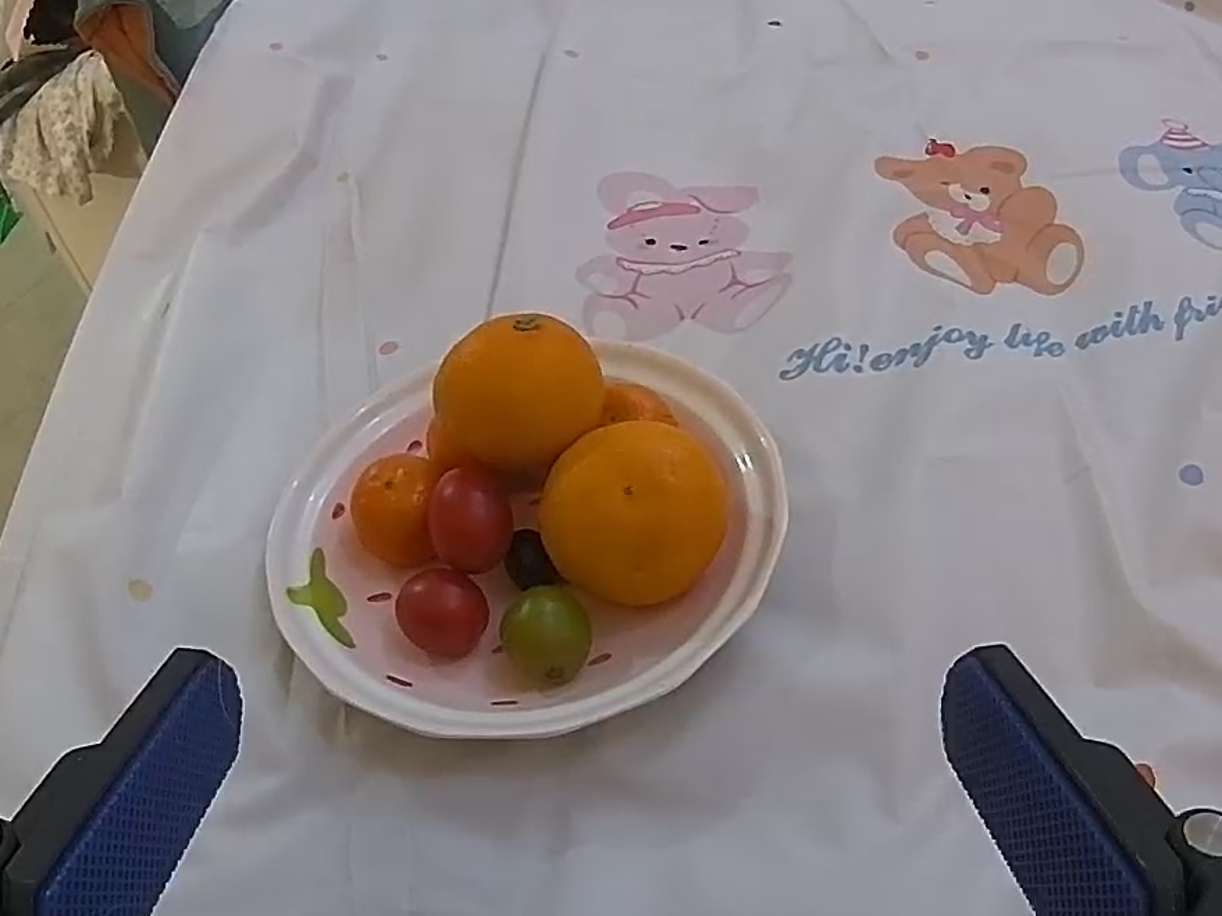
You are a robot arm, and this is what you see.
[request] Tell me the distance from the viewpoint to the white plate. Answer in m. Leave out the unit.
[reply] 0.286
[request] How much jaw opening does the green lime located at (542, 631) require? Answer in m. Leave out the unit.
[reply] 0.032
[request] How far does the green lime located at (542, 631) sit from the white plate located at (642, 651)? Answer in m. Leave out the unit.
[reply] 0.036
